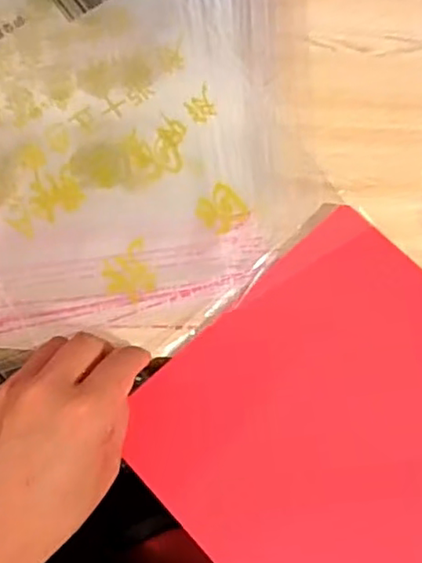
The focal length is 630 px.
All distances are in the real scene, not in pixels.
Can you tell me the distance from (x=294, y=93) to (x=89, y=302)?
0.203 metres

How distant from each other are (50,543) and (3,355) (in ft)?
0.418

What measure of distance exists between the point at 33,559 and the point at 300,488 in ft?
0.507

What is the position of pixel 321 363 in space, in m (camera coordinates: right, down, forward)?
(0.066, 0.050, 0.383)

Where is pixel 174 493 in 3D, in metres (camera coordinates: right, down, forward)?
(-0.021, 0.120, 0.350)

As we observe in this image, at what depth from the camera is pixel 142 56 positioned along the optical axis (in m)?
0.447

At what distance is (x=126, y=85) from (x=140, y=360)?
0.659 feet

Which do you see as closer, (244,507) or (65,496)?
(65,496)

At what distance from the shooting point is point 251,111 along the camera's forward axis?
438mm

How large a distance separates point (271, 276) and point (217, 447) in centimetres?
11.2

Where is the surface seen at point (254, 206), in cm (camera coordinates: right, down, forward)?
(2.8, -4.8, 41.7)

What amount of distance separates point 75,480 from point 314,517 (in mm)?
145

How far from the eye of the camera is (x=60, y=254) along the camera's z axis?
401 mm

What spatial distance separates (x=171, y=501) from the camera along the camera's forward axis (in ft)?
1.143

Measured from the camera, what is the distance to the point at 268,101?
442 mm

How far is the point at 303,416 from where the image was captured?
1.233 feet

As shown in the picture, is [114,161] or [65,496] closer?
[65,496]

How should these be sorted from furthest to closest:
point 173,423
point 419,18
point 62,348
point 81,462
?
1. point 419,18
2. point 173,423
3. point 62,348
4. point 81,462

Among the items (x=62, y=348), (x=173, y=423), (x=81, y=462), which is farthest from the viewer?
(x=173, y=423)

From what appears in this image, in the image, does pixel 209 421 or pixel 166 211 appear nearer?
pixel 209 421

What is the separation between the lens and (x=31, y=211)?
408 mm

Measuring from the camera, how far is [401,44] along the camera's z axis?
466mm

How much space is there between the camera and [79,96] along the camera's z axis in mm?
434
